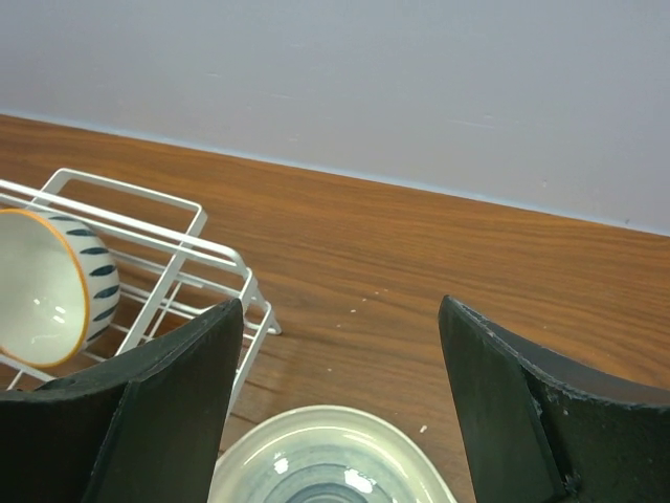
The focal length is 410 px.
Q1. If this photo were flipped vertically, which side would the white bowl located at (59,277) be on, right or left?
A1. left

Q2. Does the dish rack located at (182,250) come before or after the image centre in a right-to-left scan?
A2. after

